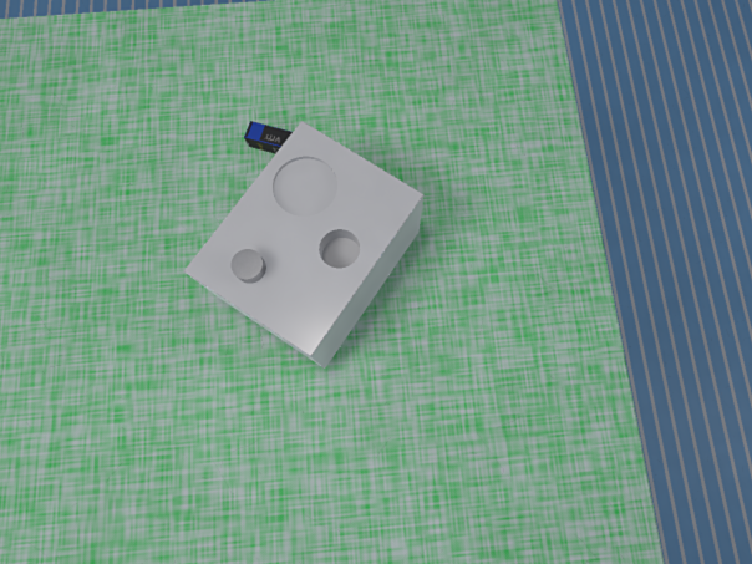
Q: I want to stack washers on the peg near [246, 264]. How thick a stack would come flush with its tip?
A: 10 millimetres
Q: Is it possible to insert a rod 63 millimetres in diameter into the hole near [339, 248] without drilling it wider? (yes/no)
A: no
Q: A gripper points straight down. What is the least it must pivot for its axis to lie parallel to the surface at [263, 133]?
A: 89°
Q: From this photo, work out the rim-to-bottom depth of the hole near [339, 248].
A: 17 millimetres
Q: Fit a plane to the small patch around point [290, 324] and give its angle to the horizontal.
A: 0°
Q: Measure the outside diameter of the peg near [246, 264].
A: 21 millimetres
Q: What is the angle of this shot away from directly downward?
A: 16°
